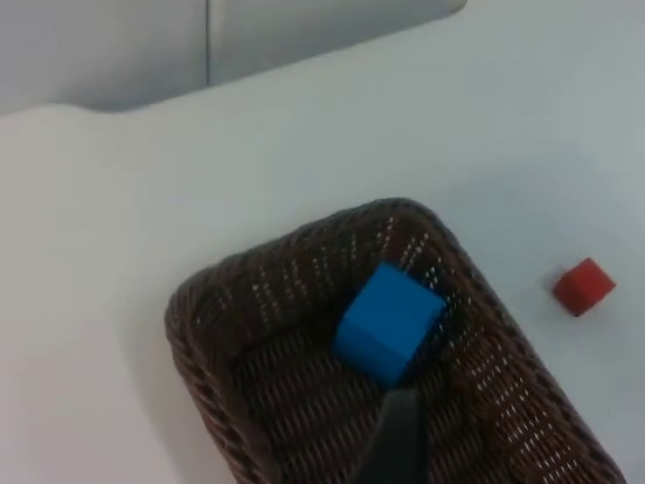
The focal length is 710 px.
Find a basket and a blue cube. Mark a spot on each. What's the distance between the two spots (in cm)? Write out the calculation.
Basket: pixel (222, 298), depth: about 42.3 cm
Blue cube: pixel (389, 323), depth: about 43.3 cm
Offset across the image: about 10.0 cm
Depth offset = 43.3 - 42.3 = 1.0 cm
Total distance = sqrt(offset across the image^2 + depth offset^2) = sqrt(10.0^2 + 1.0^2) = 10.0 cm
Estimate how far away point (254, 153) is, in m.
0.57
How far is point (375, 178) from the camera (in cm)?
57.9
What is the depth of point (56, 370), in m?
0.45
